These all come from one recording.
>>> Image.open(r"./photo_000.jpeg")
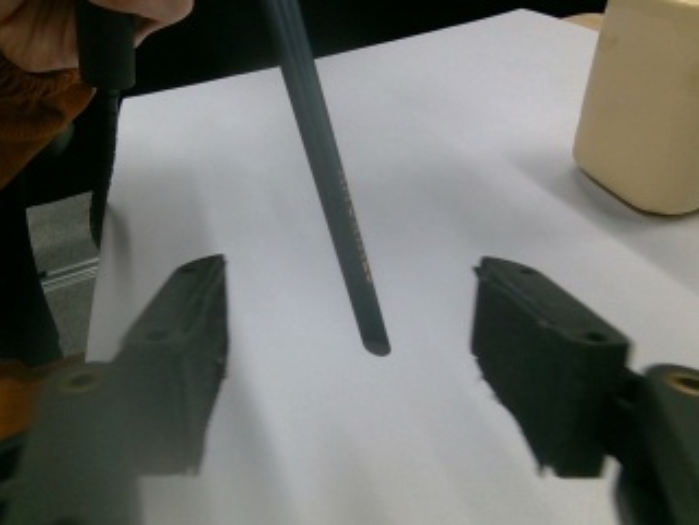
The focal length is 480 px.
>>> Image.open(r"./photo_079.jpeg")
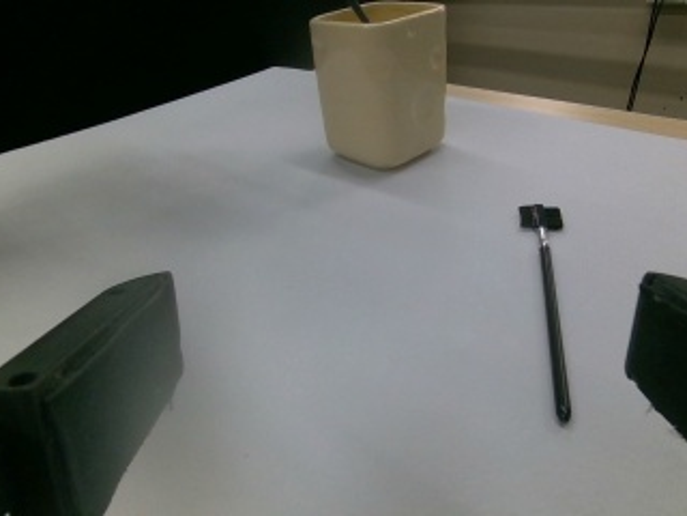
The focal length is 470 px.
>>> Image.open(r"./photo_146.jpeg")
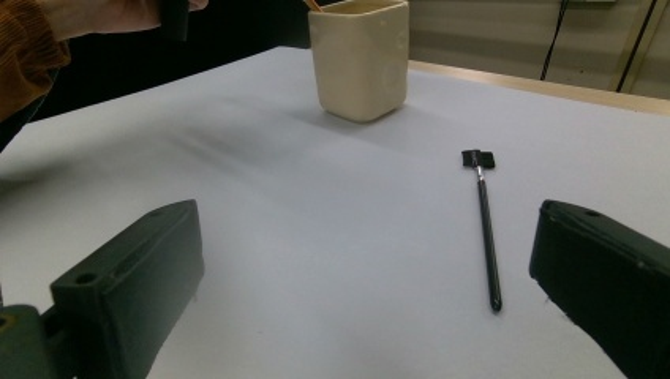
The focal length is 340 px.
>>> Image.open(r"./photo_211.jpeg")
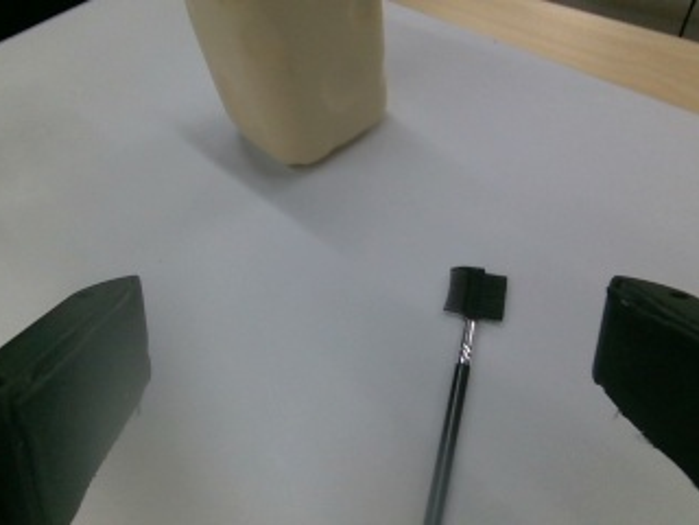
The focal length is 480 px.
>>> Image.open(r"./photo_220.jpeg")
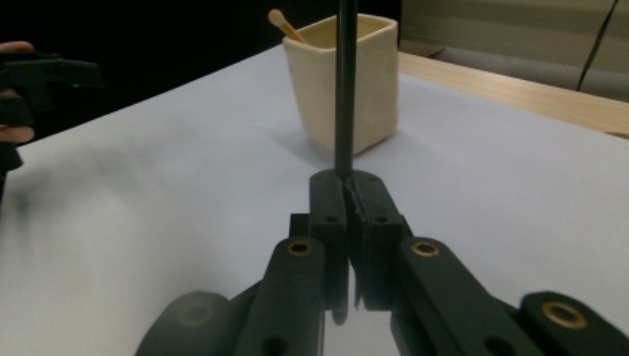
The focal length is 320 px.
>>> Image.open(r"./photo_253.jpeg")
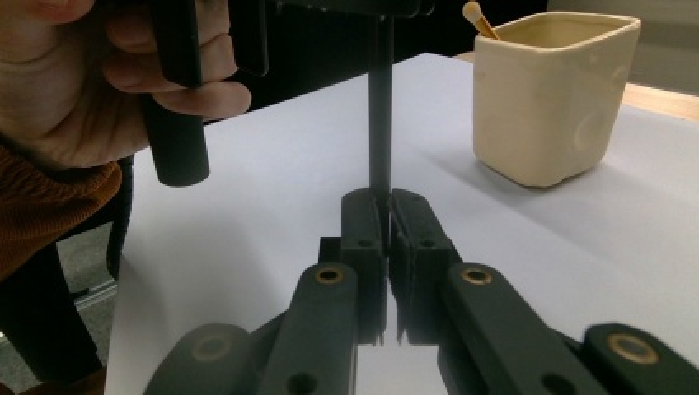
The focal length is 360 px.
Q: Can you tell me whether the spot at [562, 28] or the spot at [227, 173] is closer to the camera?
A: The spot at [562, 28] is closer.
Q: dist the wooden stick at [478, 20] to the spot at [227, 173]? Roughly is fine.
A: 288 millimeters or so.
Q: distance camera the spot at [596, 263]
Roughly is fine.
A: That's 216 millimeters.
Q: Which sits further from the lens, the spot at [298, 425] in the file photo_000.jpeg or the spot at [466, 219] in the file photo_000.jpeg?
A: The spot at [466, 219] in the file photo_000.jpeg is further away.
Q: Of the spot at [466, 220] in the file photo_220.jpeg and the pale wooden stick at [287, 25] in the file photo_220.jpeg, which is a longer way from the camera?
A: That would be the pale wooden stick at [287, 25] in the file photo_220.jpeg.
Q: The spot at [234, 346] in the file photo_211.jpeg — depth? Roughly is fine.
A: Depth: 214 millimeters.
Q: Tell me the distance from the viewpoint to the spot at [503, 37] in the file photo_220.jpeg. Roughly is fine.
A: Depth: 1256 millimeters.
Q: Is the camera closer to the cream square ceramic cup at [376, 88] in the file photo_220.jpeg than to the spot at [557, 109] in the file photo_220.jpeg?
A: Yes.
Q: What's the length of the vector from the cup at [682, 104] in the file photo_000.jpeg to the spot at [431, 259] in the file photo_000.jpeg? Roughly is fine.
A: I'd say 138 millimeters.
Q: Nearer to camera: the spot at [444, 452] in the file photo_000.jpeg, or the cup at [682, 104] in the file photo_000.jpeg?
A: The spot at [444, 452] in the file photo_000.jpeg, I think.
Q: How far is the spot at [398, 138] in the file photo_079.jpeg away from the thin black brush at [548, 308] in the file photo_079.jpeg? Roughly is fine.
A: They're about 185 millimeters apart.
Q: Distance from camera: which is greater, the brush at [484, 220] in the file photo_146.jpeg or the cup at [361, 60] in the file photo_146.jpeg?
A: The farther one is the cup.
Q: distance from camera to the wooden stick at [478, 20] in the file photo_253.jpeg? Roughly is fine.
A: Depth: 260 millimeters.
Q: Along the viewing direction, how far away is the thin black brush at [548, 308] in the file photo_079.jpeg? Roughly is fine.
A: The depth is 223 millimeters.
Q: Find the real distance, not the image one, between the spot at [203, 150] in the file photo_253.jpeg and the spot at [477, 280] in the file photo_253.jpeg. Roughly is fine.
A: Roughly 141 millimeters in a straight line.
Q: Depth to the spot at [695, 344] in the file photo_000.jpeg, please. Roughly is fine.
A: Roughly 218 millimeters from the viewpoint.
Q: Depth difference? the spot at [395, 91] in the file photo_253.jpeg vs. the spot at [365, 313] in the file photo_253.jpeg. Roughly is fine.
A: I'd say 426 millimeters.
